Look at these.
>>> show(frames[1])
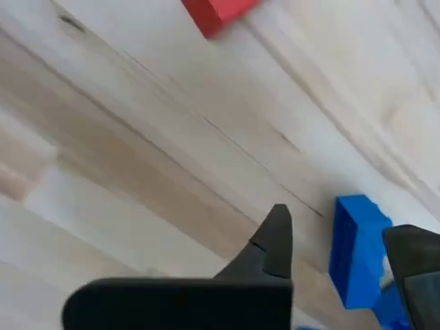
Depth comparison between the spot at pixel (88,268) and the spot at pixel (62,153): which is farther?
spot at pixel (88,268)
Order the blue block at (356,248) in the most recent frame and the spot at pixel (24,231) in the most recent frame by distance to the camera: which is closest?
blue block at (356,248) in the most recent frame
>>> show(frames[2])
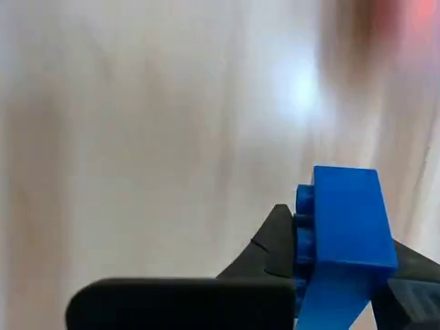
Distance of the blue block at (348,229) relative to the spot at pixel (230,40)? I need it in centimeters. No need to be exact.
12
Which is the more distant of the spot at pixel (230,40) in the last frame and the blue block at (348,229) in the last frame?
spot at pixel (230,40) in the last frame
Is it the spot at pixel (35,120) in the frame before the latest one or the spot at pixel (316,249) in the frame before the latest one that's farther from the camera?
spot at pixel (316,249) in the frame before the latest one
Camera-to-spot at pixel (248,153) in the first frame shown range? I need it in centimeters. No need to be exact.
17
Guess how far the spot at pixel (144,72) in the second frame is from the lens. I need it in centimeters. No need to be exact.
17
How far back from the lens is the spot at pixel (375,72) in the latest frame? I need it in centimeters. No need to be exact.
16
